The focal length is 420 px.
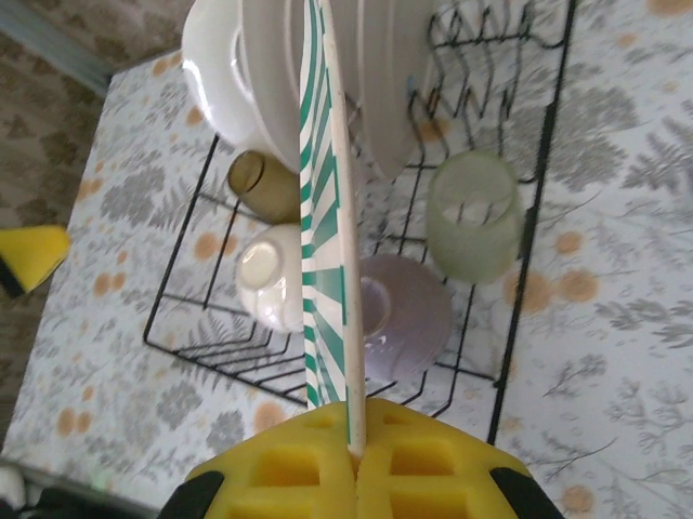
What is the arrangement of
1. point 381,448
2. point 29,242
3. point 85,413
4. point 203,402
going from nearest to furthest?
1. point 381,448
2. point 29,242
3. point 203,402
4. point 85,413

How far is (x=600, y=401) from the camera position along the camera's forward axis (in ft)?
1.060

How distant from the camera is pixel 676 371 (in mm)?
307

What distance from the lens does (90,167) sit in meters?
0.774

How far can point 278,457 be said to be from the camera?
0.234 feet

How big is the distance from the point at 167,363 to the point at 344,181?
548 millimetres

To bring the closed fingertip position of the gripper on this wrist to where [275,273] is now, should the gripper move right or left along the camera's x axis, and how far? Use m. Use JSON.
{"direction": "left", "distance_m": 0.070}

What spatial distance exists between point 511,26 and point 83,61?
82.0 cm

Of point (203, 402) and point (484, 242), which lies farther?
point (203, 402)

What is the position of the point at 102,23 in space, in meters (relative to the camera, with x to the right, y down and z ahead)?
(-0.451, -0.431, 0.762)

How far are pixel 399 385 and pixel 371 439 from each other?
340mm

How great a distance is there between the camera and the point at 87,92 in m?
0.870

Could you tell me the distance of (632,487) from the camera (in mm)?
300

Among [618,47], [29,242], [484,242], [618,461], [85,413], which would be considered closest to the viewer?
[484,242]

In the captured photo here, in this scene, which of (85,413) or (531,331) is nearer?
(531,331)

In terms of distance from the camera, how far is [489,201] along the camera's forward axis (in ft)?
0.876

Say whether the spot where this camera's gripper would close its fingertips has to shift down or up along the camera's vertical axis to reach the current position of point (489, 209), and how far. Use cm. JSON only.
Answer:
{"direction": "up", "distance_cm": 6.7}

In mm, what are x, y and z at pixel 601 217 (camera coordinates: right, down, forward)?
(216, -36, 360)

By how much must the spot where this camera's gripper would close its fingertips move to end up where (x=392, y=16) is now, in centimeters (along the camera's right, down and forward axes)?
(2.8, -19.8, 18.8)

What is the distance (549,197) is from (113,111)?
78.5 cm

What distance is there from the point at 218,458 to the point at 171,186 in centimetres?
64.6

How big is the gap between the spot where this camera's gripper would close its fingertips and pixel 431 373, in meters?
0.312

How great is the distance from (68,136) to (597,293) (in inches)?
37.27

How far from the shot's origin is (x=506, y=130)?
1.386 ft

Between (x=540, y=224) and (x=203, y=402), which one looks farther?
(x=203, y=402)

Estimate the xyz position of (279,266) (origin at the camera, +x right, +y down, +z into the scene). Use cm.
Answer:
(-6.5, 0.7, 39.2)

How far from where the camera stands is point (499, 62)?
0.448 metres
